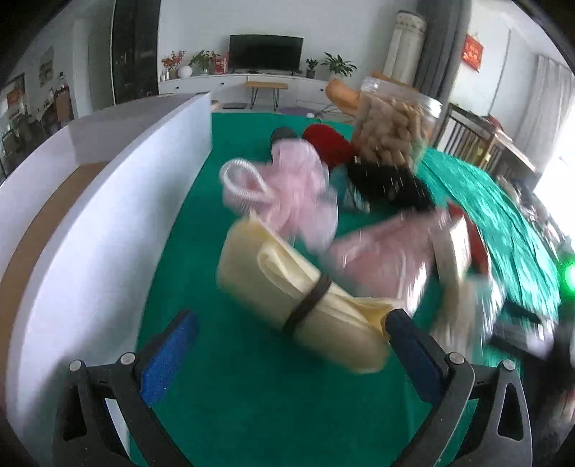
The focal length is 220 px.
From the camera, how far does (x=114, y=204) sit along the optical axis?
0.334 feet

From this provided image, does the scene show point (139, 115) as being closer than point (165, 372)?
No

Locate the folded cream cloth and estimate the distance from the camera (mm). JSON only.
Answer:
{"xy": [298, 291], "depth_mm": 105}

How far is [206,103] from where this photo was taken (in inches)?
9.02

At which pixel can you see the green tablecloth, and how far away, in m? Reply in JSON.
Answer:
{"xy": [234, 402], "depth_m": 0.107}

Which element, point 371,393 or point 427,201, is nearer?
point 371,393

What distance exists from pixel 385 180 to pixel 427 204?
0.06 metres

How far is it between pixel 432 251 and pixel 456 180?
13.33 inches

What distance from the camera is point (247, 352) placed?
0.428ft

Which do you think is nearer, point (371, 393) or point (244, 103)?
point (371, 393)

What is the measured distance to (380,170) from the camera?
0.654 feet

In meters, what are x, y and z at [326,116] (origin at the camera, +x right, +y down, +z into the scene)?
(0.383, -1.393, 2.059)

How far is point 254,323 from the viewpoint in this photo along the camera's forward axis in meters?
0.14

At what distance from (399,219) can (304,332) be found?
0.17 metres

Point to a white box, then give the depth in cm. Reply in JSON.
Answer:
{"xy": [104, 216], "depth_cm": 9.3}

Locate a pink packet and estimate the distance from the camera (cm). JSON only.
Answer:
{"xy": [381, 259], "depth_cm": 17.1}

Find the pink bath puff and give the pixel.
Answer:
(291, 194)

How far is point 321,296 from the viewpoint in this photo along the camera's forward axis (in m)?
0.11

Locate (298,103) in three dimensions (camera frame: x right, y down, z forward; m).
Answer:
(0.090, -1.642, 2.156)

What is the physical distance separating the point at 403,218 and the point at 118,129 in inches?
16.76

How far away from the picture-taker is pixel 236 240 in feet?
0.37

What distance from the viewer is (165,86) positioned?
1911mm
